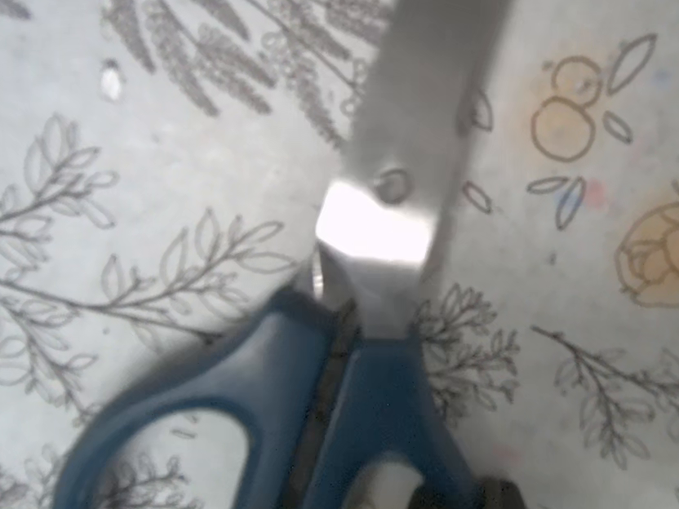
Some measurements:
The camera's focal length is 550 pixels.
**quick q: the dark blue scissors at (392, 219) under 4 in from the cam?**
yes

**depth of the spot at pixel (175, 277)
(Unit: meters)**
Roughly 0.090 m.

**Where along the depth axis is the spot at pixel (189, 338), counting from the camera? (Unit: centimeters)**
9.4 cm, roughly.

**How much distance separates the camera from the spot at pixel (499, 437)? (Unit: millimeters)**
91 mm or so.

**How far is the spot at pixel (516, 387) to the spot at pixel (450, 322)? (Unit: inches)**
Straight line: 0.6 in.

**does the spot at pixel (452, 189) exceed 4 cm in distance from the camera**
yes

